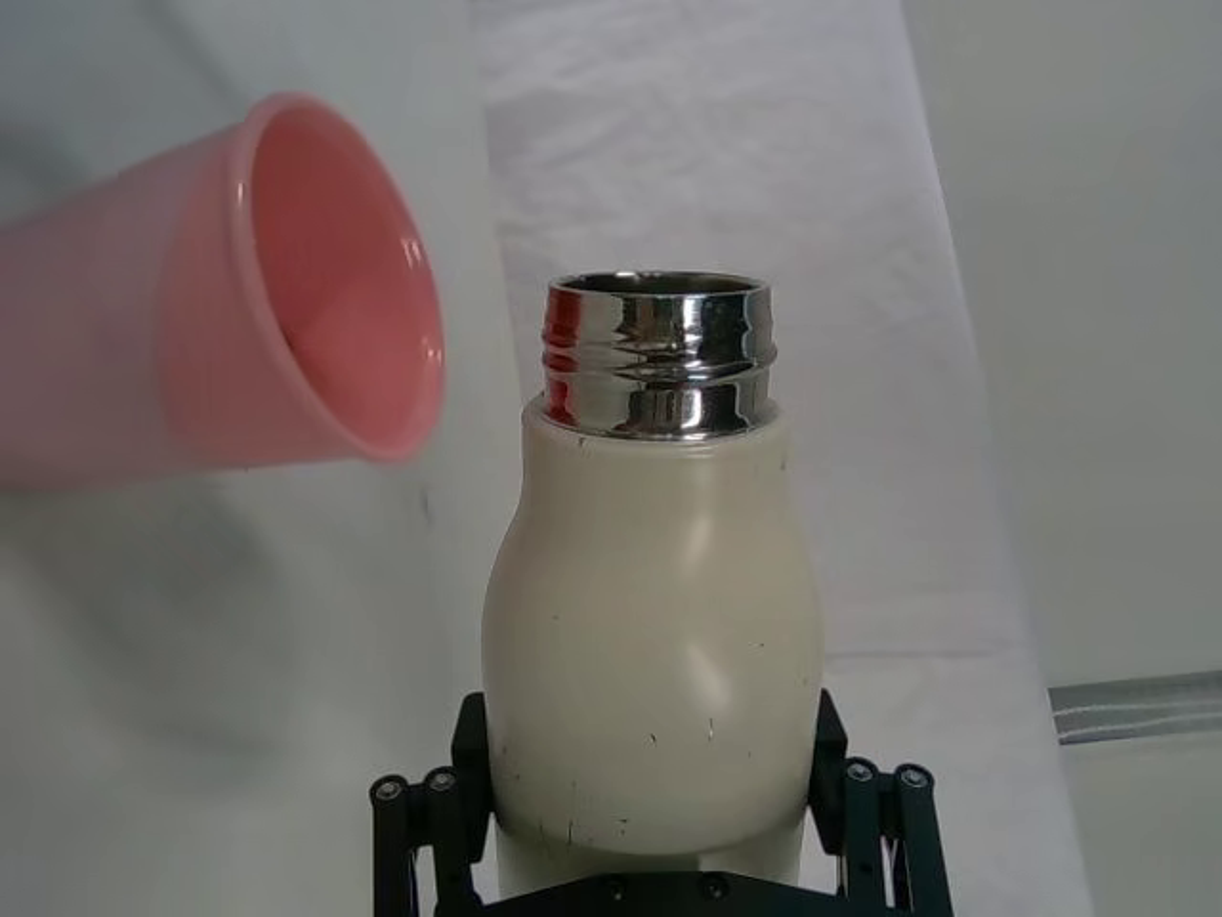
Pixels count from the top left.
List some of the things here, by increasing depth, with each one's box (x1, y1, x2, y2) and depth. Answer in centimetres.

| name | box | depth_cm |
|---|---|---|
| pink plastic cup | [0, 94, 443, 487] | 11.0 |
| white cloth | [474, 0, 1090, 917] | 54.6 |

